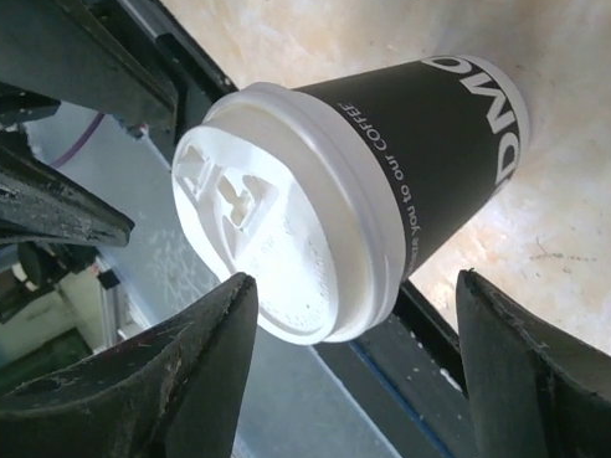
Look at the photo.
(1) So is the surface at 583,441 further from the camera than 8.1 centimetres, would you say? Answer yes or no.
Solution: No
(2) distance from camera to the surface at 396,30? Use a full sentence.
Solution: The distance between the lens and the surface at 396,30 is 24.4 centimetres.
(3) distance camera the surface at 563,142
Use a full sentence.
Solution: The distance from the camera to the surface at 563,142 is 20.2 centimetres.
(4) Give me the depth of the surface at 416,283. Use a full sentence.
Solution: The distance between the lens and the surface at 416,283 is 31.5 centimetres.
(5) Range to the surface at 434,348? Use a full sentence.
Solution: The surface at 434,348 lies at roughly 33.3 centimetres from the camera.
(6) How far would I have to move to get from the surface at 328,65 to the surface at 563,142 in a straight line? Use a full sentence.
Solution: The segment joining the surface at 328,65 and the surface at 563,142 has a length of 13.8 centimetres.
(7) Say the depth of the surface at 328,65. Use a full sentence.
Solution: From the lens, the surface at 328,65 is about 29.2 centimetres away.
(8) The surface at 416,283 from the surface at 434,348, distance? Use a full sentence.
Solution: The Euclidean distance from the surface at 416,283 to the surface at 434,348 measures 4.8 centimetres.
